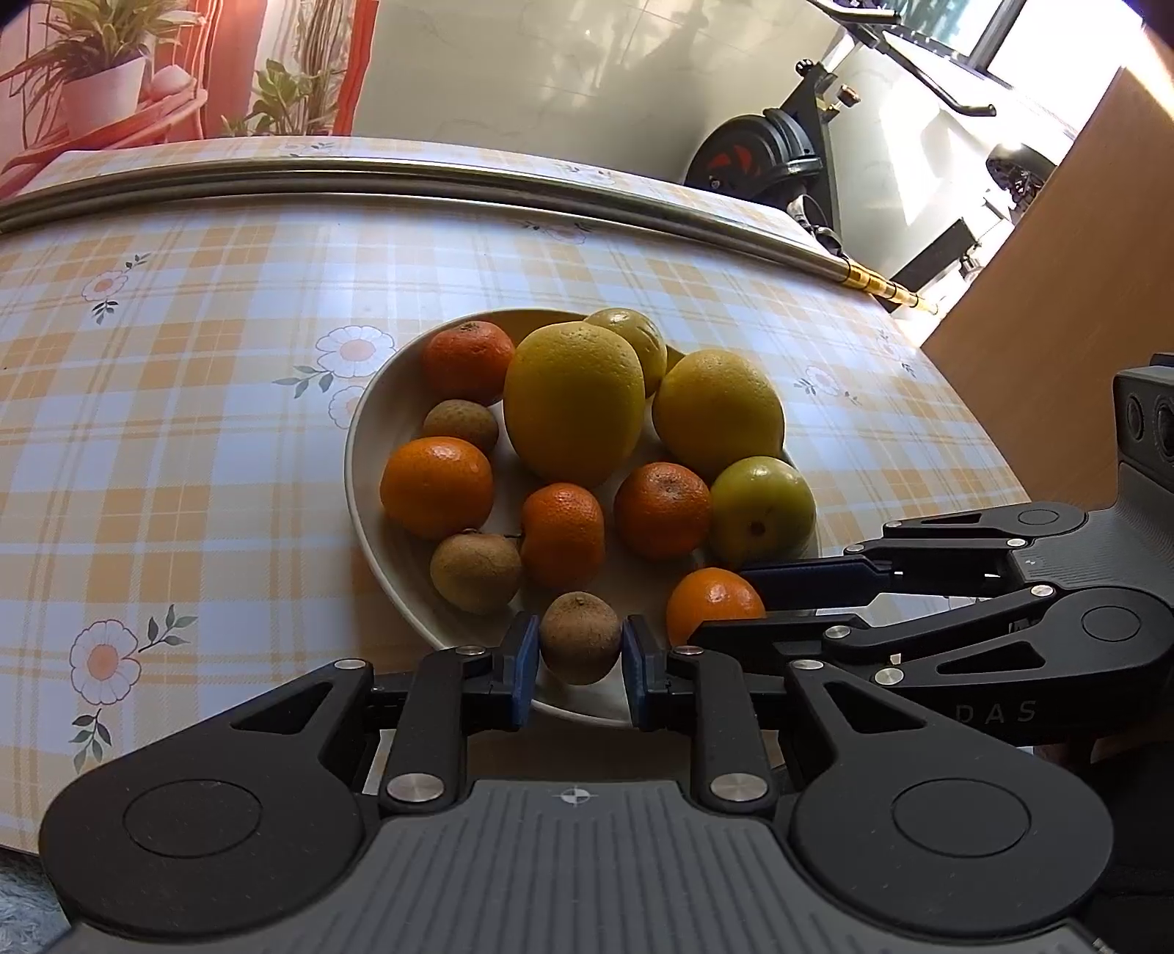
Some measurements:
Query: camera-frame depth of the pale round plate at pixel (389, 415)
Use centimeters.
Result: 19.9 cm
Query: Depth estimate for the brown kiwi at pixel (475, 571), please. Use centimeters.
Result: 16.4 cm
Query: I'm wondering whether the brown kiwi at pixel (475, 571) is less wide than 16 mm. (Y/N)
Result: N
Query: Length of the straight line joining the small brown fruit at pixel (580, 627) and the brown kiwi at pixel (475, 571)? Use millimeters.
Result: 39 mm
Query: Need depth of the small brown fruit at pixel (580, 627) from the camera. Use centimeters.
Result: 14.5 cm
